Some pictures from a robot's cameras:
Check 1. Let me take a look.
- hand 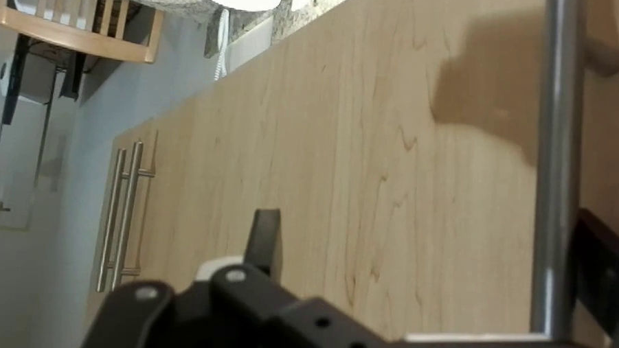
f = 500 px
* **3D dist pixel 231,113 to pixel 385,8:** 0.22 m.
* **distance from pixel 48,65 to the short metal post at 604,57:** 3.93 m.
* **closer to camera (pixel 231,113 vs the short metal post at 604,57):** The short metal post at 604,57.
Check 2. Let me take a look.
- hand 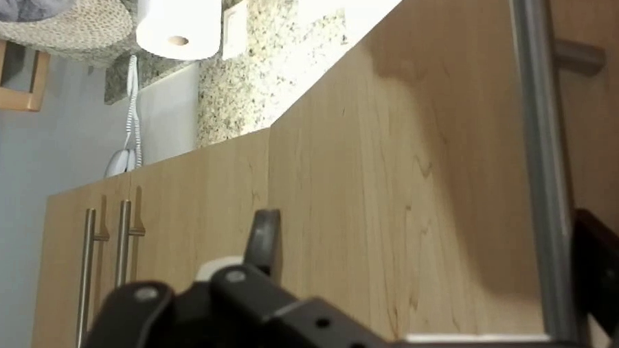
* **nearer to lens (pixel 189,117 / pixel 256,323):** Pixel 256,323.
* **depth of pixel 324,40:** 0.90 m.
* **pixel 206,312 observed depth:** 0.11 m.
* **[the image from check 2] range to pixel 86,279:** 0.67 m.
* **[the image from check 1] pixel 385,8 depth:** 0.30 m.
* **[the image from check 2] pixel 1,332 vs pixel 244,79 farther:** Pixel 1,332.
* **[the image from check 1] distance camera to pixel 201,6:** 1.44 m.
